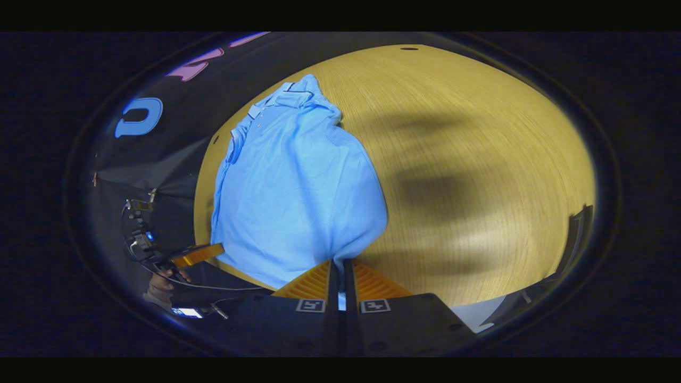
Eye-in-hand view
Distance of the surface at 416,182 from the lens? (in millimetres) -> 148mm
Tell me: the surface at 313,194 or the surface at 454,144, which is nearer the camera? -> The surface at 454,144
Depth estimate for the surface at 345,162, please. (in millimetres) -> 184mm
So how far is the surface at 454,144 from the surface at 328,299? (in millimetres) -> 181mm
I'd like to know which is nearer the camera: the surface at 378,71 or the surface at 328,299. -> The surface at 328,299
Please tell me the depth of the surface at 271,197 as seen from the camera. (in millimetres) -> 231mm
